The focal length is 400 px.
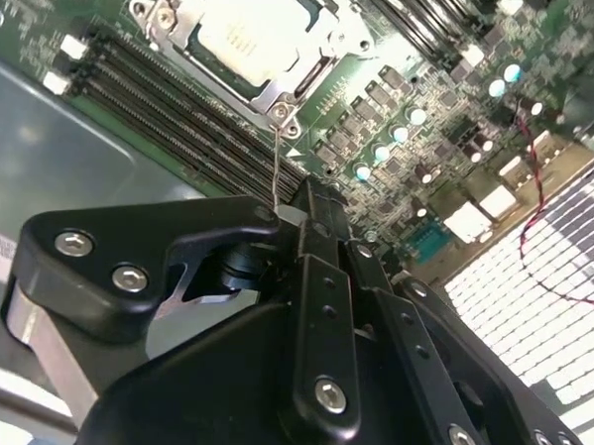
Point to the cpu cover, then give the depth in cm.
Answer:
[307, 66], 19.5 cm

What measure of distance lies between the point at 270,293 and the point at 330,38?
5.40 inches

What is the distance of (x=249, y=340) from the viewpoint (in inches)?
2.90

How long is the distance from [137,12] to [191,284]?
0.498 ft

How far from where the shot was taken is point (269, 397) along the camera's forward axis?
0.211 ft

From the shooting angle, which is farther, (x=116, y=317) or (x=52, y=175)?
(x=52, y=175)

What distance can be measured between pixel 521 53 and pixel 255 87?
0.136 m

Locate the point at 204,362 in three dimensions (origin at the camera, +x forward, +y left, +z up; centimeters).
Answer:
(6.5, 1.5, -2.3)

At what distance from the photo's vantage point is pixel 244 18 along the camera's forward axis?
18.1cm

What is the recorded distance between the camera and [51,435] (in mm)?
103

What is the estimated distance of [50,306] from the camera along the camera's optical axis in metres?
0.067

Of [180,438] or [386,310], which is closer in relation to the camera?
[180,438]

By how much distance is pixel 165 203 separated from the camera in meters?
0.094

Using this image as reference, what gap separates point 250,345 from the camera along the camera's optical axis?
0.239ft

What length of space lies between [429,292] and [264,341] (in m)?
0.064

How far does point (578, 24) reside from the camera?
194 millimetres

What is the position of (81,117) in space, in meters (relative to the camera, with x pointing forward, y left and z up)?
(0.205, 0.114, 0.056)

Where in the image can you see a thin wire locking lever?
(276,165)

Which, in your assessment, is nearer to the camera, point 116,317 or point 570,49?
point 116,317
